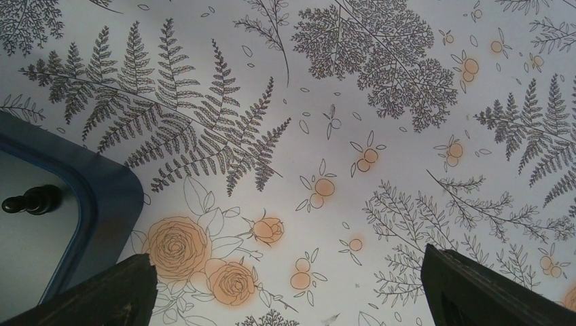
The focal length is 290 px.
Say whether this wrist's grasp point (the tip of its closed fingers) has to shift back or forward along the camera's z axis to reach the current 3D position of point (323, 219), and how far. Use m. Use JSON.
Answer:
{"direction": "forward", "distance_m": 0.092}

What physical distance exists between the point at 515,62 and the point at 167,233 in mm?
262

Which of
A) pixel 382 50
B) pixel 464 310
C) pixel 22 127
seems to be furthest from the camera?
pixel 382 50

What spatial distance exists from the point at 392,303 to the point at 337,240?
0.057 metres

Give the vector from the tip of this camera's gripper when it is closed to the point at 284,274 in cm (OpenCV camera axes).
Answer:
(-0.5, 3.5, 8.9)

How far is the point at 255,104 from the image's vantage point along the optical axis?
0.601ft

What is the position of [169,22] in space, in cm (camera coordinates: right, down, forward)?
(-7.4, -8.8, 17.8)

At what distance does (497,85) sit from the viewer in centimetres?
20.3

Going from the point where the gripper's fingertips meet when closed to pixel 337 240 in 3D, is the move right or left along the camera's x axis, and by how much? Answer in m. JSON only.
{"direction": "right", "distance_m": 0.030}

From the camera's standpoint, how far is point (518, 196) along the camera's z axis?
20.4 cm

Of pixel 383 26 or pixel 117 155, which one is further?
pixel 383 26

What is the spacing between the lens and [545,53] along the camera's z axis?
0.207 metres

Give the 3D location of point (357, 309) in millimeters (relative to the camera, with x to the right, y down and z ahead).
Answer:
(45, 94, 190)

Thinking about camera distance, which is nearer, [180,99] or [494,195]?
[180,99]

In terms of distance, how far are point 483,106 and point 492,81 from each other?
1.9cm

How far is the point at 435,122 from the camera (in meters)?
0.197

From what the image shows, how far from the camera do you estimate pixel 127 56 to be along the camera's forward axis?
0.573 ft

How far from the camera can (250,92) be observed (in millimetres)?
183

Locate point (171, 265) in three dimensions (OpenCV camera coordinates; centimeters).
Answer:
(-7.2, 6.1, 17.7)

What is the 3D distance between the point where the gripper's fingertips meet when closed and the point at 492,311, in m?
0.054

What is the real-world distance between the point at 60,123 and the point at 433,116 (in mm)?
234

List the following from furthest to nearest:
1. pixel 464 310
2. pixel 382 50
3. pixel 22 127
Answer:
pixel 382 50 > pixel 22 127 > pixel 464 310

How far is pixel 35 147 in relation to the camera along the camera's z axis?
0.130m

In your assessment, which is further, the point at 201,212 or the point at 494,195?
the point at 494,195

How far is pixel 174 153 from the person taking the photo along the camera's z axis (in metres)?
0.177

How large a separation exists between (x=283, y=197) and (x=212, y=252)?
0.055 metres

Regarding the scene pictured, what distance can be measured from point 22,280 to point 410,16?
0.951 feet
